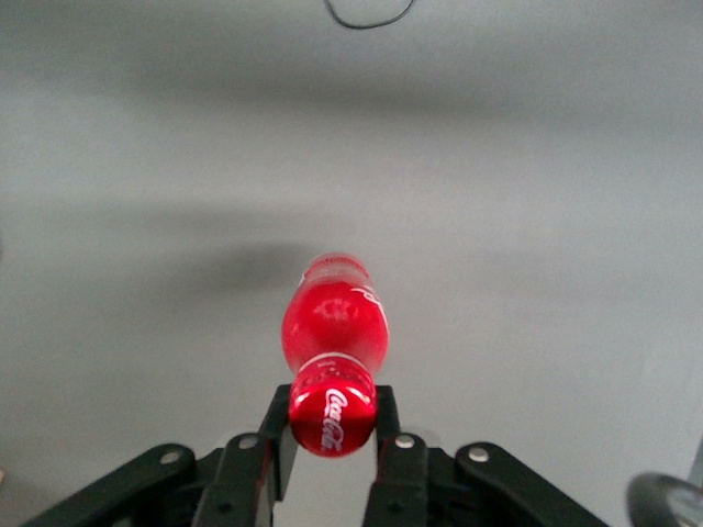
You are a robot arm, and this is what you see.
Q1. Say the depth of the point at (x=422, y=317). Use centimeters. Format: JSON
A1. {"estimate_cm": 52.9}

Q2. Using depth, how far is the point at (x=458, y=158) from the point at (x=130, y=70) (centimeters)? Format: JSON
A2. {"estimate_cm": 35.6}

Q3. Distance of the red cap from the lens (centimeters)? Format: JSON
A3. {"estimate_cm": 12.4}

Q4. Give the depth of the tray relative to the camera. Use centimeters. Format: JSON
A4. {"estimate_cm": null}

